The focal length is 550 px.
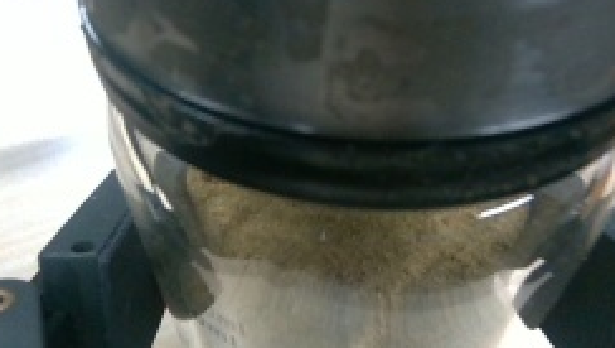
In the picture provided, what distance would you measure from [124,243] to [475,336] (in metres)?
0.048

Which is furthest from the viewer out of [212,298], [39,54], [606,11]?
[39,54]

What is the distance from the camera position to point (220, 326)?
2.73 inches

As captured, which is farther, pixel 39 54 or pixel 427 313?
pixel 39 54

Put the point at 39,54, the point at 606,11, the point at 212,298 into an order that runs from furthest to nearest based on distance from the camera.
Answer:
the point at 39,54 > the point at 212,298 > the point at 606,11

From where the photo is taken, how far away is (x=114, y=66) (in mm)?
50

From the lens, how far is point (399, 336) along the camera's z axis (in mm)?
63

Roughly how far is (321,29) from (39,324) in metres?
0.048

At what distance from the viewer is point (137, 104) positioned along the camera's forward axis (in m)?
0.050

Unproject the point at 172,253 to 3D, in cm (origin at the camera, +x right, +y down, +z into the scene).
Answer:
(-1.6, 0.9, 6.5)

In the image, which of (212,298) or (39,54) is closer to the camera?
(212,298)

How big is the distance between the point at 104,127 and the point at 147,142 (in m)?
0.276

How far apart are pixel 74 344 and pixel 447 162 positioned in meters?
0.056

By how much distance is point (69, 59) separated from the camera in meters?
0.360

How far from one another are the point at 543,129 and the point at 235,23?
0.028 metres

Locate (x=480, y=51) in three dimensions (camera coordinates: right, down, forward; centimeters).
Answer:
(1.3, -0.9, 4.0)

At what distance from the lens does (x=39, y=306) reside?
6.5 centimetres

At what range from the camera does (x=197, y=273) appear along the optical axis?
64mm

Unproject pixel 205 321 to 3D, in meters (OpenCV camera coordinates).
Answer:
(-0.013, 0.019, 0.071)

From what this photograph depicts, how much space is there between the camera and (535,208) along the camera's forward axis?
0.055 meters

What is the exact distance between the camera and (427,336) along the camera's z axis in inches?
2.51

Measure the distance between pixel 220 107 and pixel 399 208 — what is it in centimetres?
1.8
